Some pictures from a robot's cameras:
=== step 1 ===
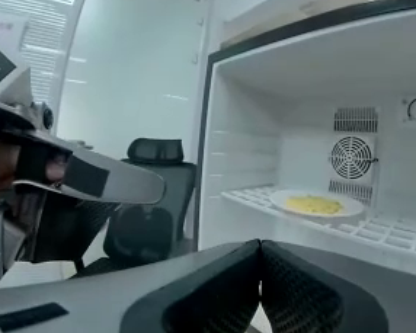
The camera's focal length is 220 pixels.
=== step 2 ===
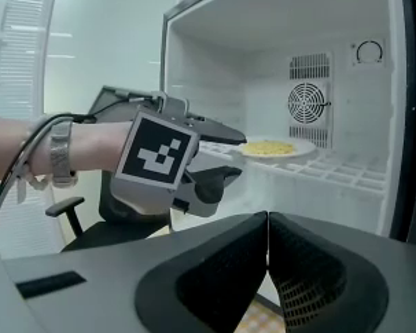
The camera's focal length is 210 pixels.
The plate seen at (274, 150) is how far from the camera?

around 31.1 cm

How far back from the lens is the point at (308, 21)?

around 24.3 cm

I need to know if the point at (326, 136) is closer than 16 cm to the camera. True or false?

false

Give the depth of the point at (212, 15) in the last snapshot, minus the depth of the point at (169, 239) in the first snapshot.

-95.1 cm

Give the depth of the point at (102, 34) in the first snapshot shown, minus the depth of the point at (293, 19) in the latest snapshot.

100.5 cm

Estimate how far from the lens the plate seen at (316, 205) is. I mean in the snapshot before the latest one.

around 30.2 cm

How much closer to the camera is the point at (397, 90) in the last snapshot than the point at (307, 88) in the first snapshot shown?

27.9 cm

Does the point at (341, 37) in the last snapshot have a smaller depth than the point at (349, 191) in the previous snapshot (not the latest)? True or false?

true

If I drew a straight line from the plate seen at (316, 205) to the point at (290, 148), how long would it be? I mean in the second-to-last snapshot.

around 20.3 cm

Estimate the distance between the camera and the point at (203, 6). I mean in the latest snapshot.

around 25.0 cm

